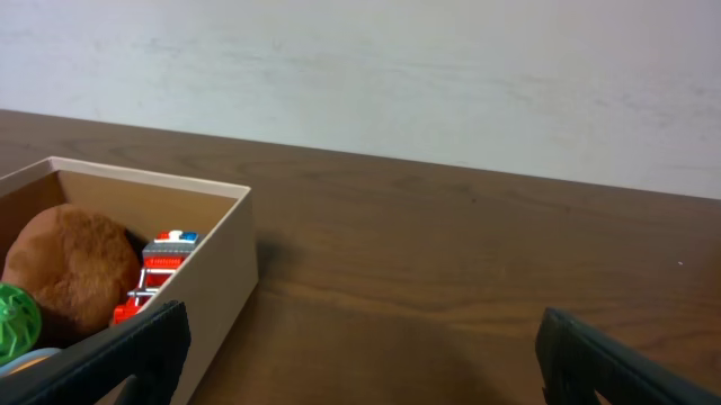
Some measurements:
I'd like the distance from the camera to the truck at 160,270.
roughly 25.2 centimeters
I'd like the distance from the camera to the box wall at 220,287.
roughly 26.2 centimeters
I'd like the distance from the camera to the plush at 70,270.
roughly 24.4 centimeters
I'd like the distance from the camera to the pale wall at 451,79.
roughly 53.0 centimeters
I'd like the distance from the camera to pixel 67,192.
roughly 31.5 centimeters
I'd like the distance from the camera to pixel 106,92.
roughly 62.1 centimeters
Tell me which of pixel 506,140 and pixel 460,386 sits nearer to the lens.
pixel 460,386
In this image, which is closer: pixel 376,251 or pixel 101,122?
pixel 376,251
